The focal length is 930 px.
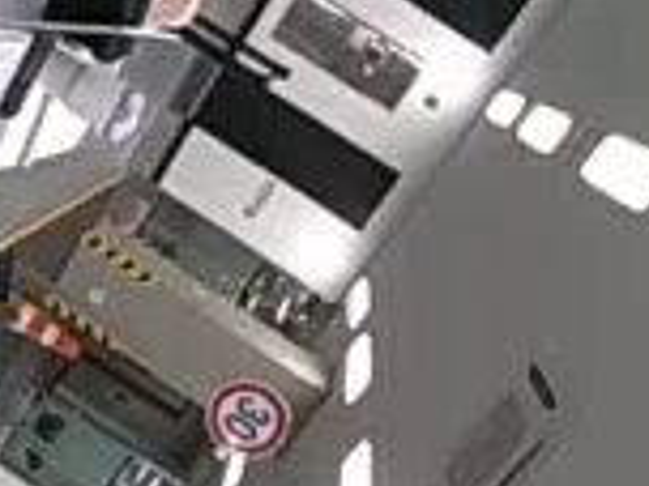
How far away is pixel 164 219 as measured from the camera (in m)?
8.789

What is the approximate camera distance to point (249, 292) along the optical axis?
29.557ft

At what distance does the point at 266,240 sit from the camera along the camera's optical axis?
898.0 cm

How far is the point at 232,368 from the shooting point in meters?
7.589

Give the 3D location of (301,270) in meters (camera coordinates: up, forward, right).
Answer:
(-0.272, 9.096, -0.260)

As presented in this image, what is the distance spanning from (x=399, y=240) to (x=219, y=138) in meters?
1.927

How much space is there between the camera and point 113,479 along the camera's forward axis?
8834mm

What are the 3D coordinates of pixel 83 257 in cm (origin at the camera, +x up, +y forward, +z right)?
(-10.7, 724.2, -192.8)

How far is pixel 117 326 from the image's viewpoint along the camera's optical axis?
740.1 cm

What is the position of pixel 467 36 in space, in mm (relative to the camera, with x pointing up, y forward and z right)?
(1787, 8746, 1168)

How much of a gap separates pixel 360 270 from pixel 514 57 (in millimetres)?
2289

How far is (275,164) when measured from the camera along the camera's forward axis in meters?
8.813

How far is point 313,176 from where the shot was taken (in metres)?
8.875

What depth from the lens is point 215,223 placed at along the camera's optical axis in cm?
889.8
